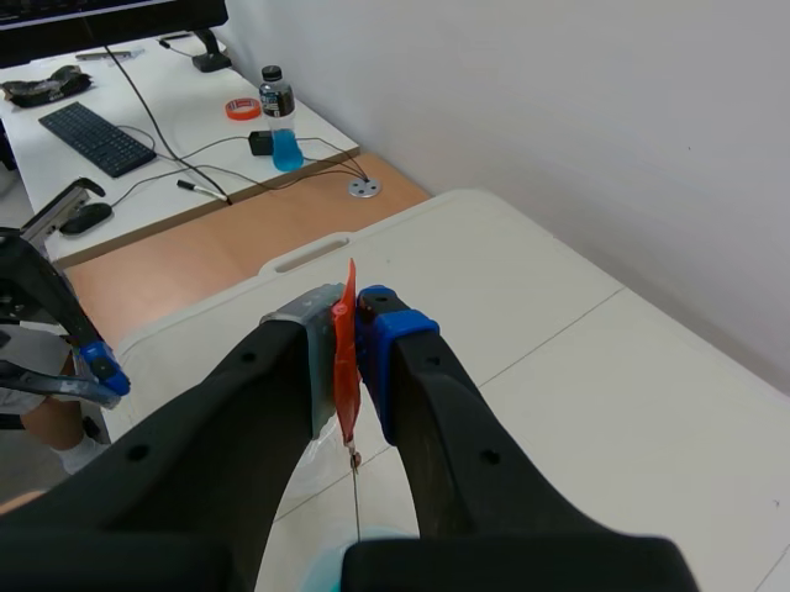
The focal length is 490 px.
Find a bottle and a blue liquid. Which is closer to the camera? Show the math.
Bottle: pixel (278, 101), depth ~ 99.3 cm
Blue liquid: pixel (286, 157), depth ~ 111.1 cm
Compare the depths: 99.3 < 111.1
Answer: bottle
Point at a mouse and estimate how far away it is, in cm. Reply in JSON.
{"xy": [89, 215], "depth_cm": 96.9}
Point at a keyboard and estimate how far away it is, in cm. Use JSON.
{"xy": [111, 148], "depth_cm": 115.0}
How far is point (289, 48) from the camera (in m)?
1.264
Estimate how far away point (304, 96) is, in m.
1.327
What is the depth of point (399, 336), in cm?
10.0
